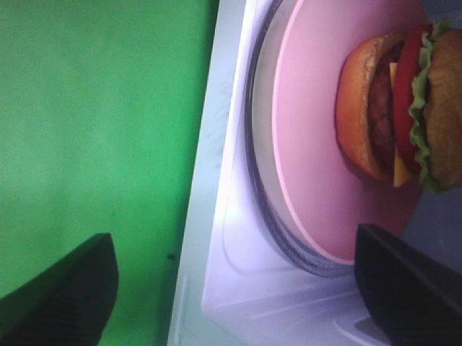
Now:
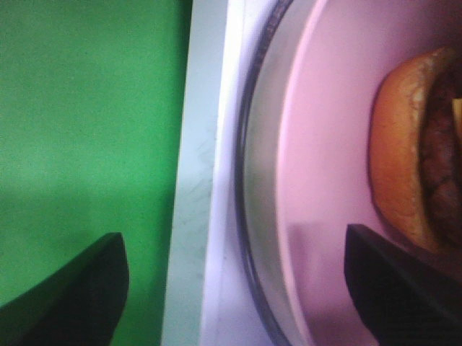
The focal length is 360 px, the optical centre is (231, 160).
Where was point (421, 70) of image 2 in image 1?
[374, 45]
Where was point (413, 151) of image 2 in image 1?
[364, 99]
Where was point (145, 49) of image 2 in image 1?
[184, 16]
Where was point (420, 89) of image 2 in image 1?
[372, 58]
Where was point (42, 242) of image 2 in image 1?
[113, 139]
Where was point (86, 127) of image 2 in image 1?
[144, 66]
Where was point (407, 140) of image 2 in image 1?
[360, 91]
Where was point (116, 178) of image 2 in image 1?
[160, 104]
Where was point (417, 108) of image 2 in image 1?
[369, 70]
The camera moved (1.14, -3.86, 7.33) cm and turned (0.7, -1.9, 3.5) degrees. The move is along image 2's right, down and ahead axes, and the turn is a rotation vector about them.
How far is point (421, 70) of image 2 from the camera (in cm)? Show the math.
Same point in image 1: (374, 45)
Lens distortion: small
Without the rotation = (374, 45) rotated by (-0.7, 1.9, -3.5) degrees = (380, 39)
Parallax in x = 380 − 421 = -41 px
Pixels from centre = 380 − 231 = 149 px
Depth = (focal length × move right − pixels from centre × move ahead) ÷ parallax = (360 × 1.14 − 149 × 7.33) ÷ (-41) = (410.4 − 1092.17) ÷ (-41) = -681.77 ÷ (-41) = 16.6 cm
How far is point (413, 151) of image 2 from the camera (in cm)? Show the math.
Same point in image 1: (364, 99)
Lens distortion: small
Without the rotation = (364, 99) rotated by (-0.7, 1.9, -3.5) degrees = (374, 94)
Parallax in y = 94 − 151 = -57 px
Pixels from centre = 94 − 160 = -66 px
Depth = (focal length × move down − pixels from centre × move ahead) ÷ parallax = (360 × (-3.86) − (-66) × 7.33) ÷ (-57) = (-1389.6 − (-483.78)) ÷ (-57) = -905.82 ÷ (-57) = 15.9 cm
